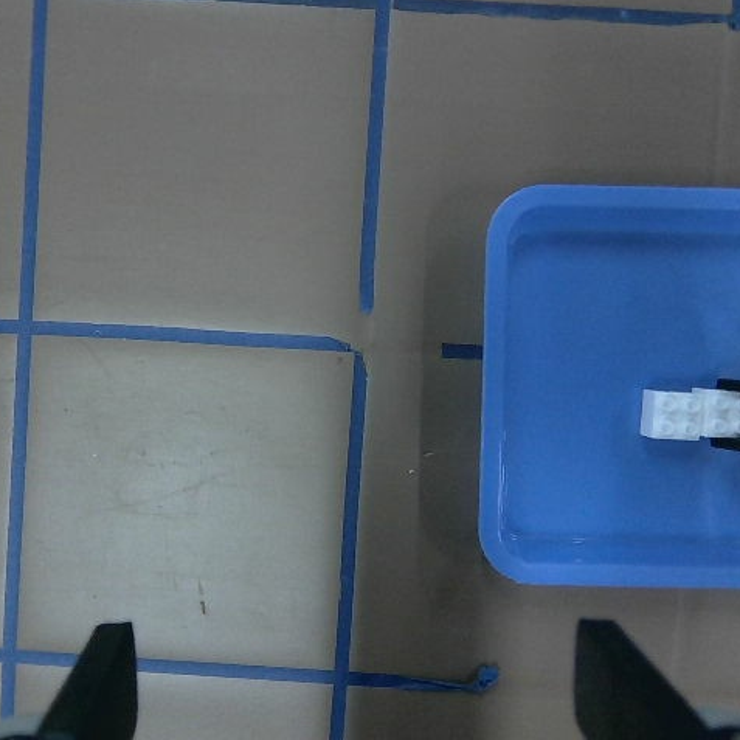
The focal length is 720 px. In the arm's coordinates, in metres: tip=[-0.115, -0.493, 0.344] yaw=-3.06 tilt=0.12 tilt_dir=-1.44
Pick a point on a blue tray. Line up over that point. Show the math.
Blue tray: pixel (625, 290)
Going straight down, the gripper lands at: (328, 455)
Gap right in the picture ≈ 0.210 m
Gap up in the picture ≈ 0.113 m
Picture right, in the arm's axes = (cos(yaw), sin(yaw)) = (cos(-3.06), sin(-3.06)) = (-0.997, -0.082)
Picture up, in the arm's axes = (-sin(yaw), cos(yaw)) = (0.082, -0.997)
Move = gap right × picture right + gap up × picture up = 0.210 × (-0.997, -0.082) + 0.113 × (0.082, -0.997) = (-0.200, -0.130) m
Goal = tip + move = (-0.115, -0.493) + (-0.200, -0.130) = (-0.315, -0.623) m
Distance to move = √((-0.200)² + (-0.130)²) = 0.239 m
Lined up to begin with (within 0.02 m)? 0.239 ≥ 0.02, so no
